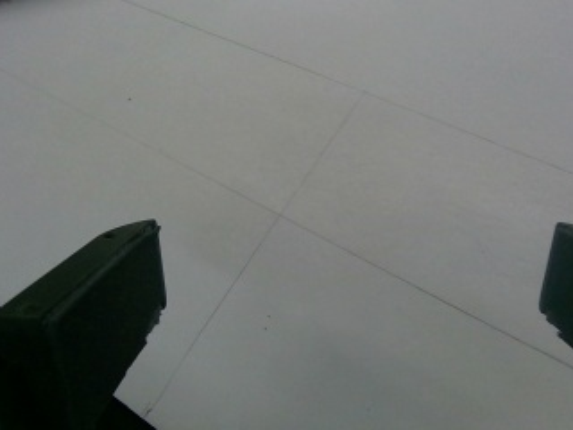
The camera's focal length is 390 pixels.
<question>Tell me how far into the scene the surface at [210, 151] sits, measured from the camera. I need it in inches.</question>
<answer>8.9 inches</answer>
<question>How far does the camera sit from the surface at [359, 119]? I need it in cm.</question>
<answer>22.1 centimetres</answer>
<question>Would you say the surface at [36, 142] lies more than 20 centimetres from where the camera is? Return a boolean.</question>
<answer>true</answer>
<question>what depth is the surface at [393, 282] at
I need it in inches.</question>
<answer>7.1 inches</answer>
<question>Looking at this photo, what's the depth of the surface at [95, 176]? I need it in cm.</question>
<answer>22.9 centimetres</answer>
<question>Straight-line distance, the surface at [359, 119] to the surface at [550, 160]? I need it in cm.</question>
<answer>10.4 centimetres</answer>
